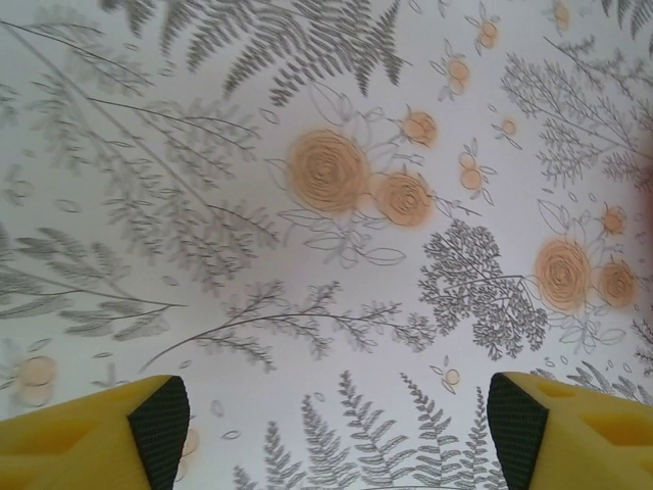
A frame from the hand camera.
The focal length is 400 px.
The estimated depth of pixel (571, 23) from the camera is 25.0 cm.
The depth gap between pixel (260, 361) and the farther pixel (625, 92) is 9.1 cm.
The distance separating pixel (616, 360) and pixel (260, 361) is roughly 20.6 cm.
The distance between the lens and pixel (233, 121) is 17.6 cm.
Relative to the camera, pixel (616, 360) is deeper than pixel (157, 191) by 6.6 cm.
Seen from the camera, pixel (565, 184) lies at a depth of 23.2 cm.
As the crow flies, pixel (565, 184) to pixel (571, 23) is 10.7 cm.
